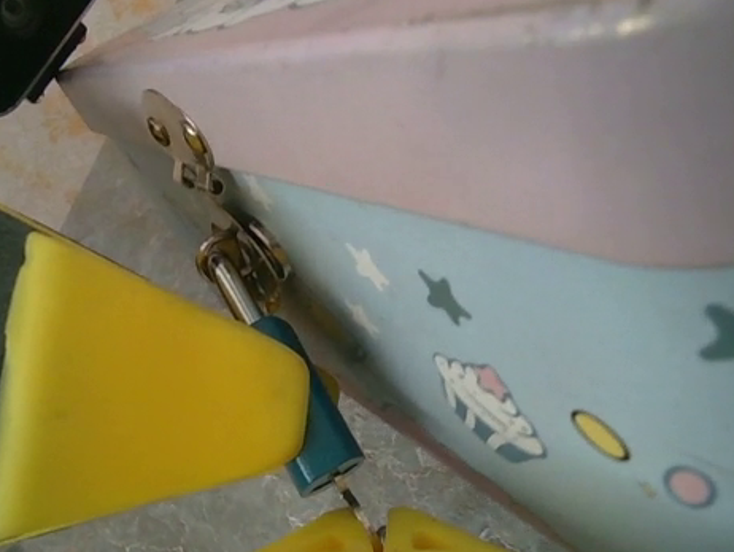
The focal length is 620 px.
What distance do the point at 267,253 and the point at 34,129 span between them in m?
0.640

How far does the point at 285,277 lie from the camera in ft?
0.338

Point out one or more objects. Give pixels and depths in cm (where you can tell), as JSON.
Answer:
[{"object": "key", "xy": [342, 492]}, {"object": "hasp", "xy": [189, 147], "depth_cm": 9.4}, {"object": "tin box", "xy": [631, 345]}, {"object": "padlock", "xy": [324, 423], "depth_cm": 8.9}]

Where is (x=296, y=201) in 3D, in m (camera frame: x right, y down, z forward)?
(-0.009, -0.010, 0.082)

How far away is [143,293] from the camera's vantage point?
76mm

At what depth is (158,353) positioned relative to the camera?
76mm

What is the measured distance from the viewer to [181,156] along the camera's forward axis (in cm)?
9.8

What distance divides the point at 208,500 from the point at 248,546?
38 mm

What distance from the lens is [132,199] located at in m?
0.491

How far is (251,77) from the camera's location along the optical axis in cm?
6.8

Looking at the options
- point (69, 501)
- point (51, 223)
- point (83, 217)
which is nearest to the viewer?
point (69, 501)

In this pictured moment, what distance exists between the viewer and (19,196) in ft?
2.095

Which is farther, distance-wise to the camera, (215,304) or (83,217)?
(83,217)

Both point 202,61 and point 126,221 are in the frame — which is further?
point 126,221

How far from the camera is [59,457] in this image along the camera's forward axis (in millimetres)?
69

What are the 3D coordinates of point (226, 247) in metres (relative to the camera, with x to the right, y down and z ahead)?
(-0.022, -0.004, 0.100)
